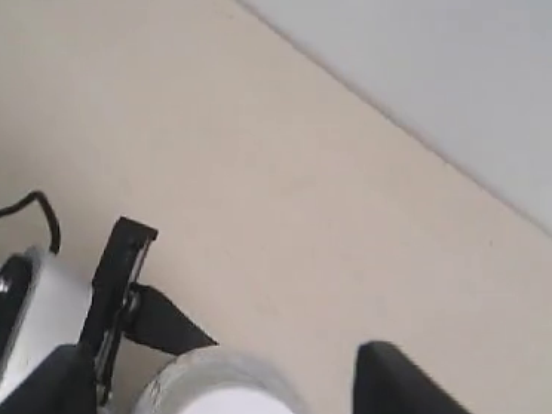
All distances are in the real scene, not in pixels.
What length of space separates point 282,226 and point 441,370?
12.1cm

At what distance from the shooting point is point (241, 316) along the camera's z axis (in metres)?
0.420

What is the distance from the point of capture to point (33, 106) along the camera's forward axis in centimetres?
46.5

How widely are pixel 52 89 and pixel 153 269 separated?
0.143m

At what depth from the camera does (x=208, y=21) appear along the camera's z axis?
1.657ft

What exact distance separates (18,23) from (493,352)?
0.369m

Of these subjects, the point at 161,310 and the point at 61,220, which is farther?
the point at 61,220

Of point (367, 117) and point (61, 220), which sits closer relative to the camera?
point (61, 220)

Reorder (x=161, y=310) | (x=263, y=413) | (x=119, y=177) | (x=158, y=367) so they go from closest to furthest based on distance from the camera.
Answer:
(x=263, y=413) < (x=161, y=310) < (x=158, y=367) < (x=119, y=177)

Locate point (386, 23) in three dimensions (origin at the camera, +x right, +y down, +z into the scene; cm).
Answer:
(6.1, -10.2, 40.9)

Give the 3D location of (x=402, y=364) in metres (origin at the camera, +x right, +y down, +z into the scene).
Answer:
(0.018, 0.023, 0.109)

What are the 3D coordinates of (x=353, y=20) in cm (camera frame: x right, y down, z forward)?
(4.5, -10.8, 42.8)

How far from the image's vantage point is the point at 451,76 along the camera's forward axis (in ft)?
1.332

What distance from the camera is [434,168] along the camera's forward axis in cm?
47.3

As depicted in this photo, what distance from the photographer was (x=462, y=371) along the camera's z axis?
41.8cm

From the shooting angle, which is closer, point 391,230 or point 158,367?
point 158,367

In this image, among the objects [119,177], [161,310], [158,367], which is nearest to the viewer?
[161,310]

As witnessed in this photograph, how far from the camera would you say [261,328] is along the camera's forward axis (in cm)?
41.8

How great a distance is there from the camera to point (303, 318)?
16.65 inches

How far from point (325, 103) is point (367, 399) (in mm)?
387

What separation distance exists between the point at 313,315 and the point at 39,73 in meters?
0.239

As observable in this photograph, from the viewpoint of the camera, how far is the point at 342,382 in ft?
1.344

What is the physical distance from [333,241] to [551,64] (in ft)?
0.518
